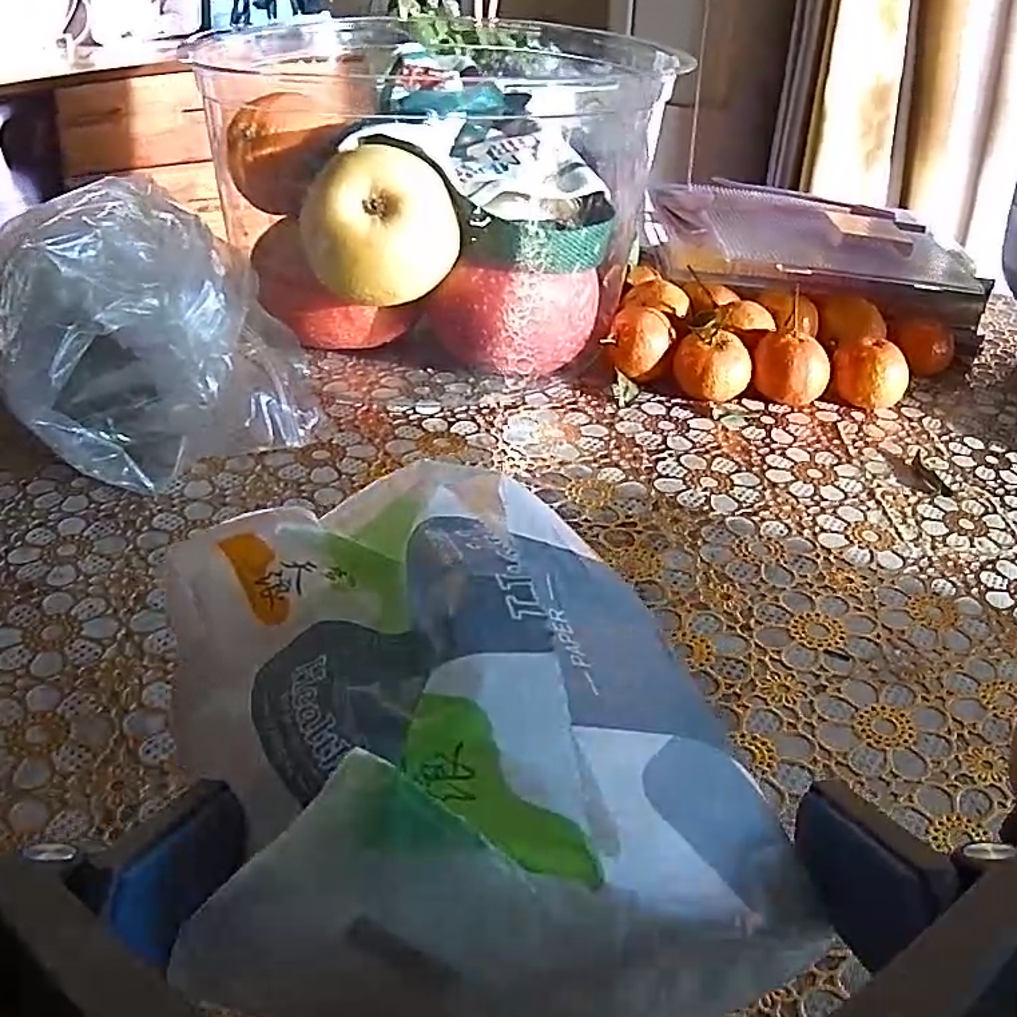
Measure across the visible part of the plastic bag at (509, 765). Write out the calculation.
Physical size ≈ 7.7 cm
Edge pixels: (190, 768), (740, 764)
Size in the image = sqrt((740 - 190)^2 + (768 - 764)^2) = 550 px
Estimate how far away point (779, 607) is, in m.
0.327
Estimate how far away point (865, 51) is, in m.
1.273
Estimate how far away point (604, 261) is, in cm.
43.8
